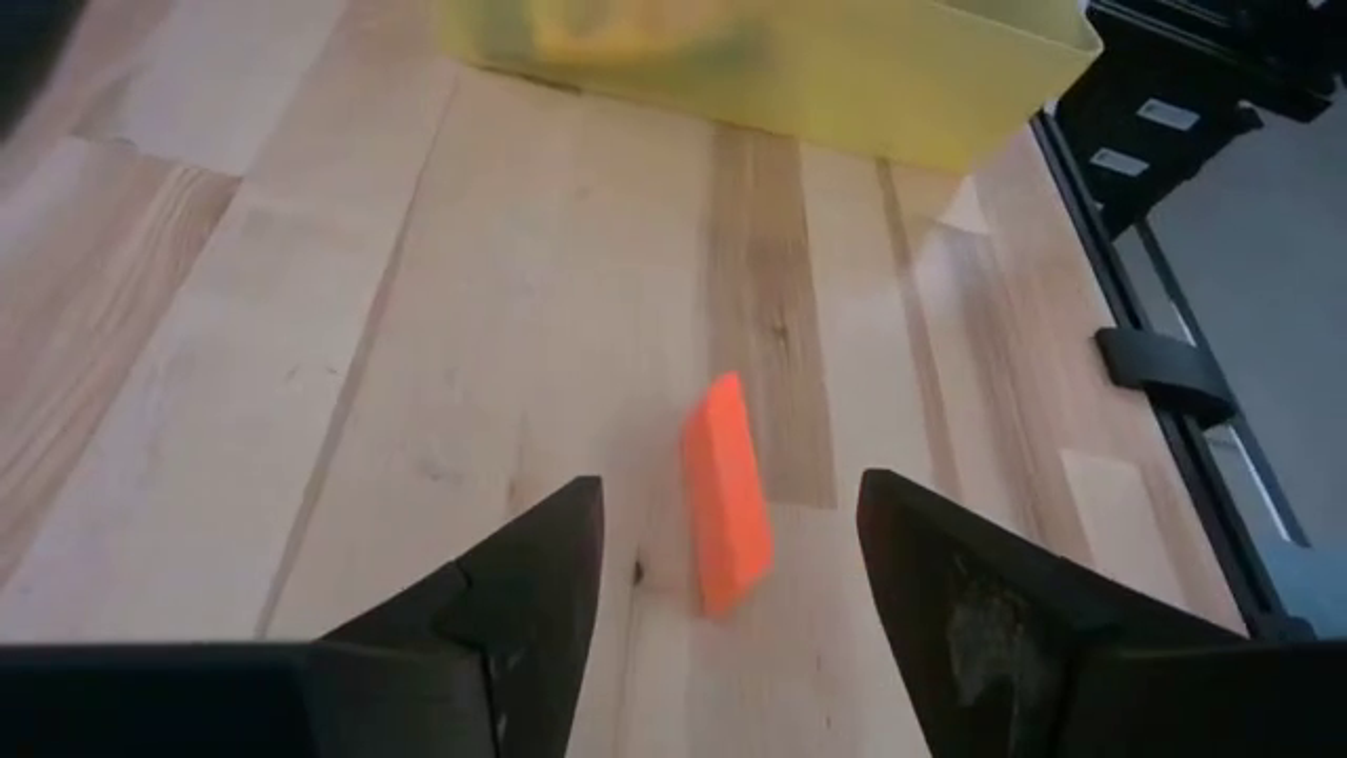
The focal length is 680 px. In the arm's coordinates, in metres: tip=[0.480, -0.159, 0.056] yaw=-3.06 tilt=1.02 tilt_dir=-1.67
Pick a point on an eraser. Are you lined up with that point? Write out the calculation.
Eraser: at (725, 495)
Going straight down, the gripper lands at: (643, 626)
Gap right in the picture ~ 0.017 m
Gap up in the picture ~ 0.032 m
Picture right, in the arm's axes = (cos(yaw), sin(yaw)) = (cos(-3.06), sin(-3.06)) = (-0.997, -0.082)
Picture up, in the arm's axes = (-sin(yaw), cos(yaw)) = (0.082, -0.997)
Move = gap right * picture right + gap up * picture up = 0.017 * (-0.997, -0.082) + 0.032 * (0.082, -0.997) = (-0.014, -0.033) m
New position = tip + move = (0.480, -0.159) + (-0.014, -0.033) = (0.466, -0.192) m
Distance to move = sqrt((-0.014)**2 + (-0.033)**2) = 0.036 m
Lined up (within 0.02 m)? 0.036 >= 0.02, so no
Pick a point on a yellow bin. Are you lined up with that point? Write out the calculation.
Yellow bin: at (845, 76)
Going straight down, the gripper lands at: (643, 626)
Gap right in the picture ~ 0.060 m
Gap up in the picture ~ 0.199 m
Picture right, in the arm's axes = (cos(yaw), sin(yaw)) = (cos(-3.06), sin(-3.06)) = (-0.997, -0.082)
Picture up, in the arm's axes = (-sin(yaw), cos(yaw)) = (0.082, -0.997)
Move = gap right * picture right + gap up * picture up = 0.060 * (-0.997, -0.082) + 0.199 * (0.082, -0.997) = (-0.044, -0.203) m
New position = tip + move = (0.480, -0.159) + (-0.044, -0.203) = (0.436, -0.362) m
Distance to move = sqrt((-0.044)**2 + (-0.203)**2) = 0.208 m
Lined up (within 0.02 m)? 0.208 >= 0.02, so no
